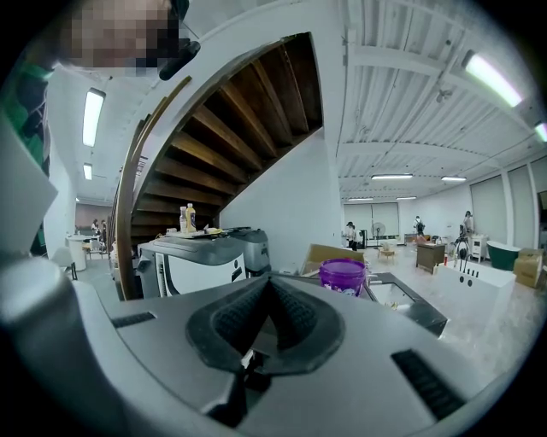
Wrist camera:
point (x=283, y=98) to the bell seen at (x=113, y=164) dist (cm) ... no bell in view
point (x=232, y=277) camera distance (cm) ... 70.3
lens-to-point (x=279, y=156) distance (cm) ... 175.9
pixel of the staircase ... (x=230, y=120)
